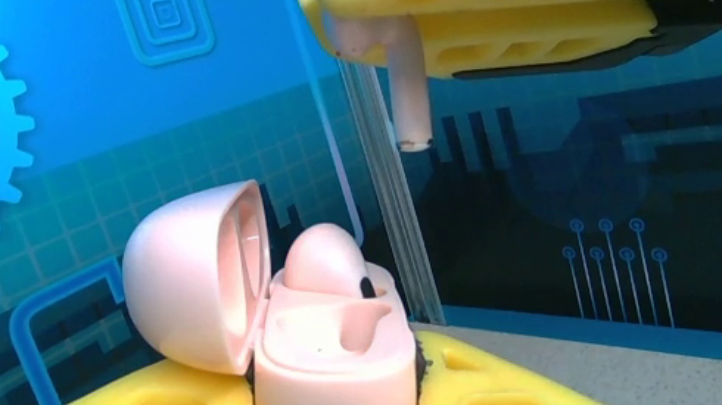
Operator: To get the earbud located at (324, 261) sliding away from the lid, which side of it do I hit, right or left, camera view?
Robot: Left
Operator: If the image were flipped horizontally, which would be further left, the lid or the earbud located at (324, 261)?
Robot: The earbud
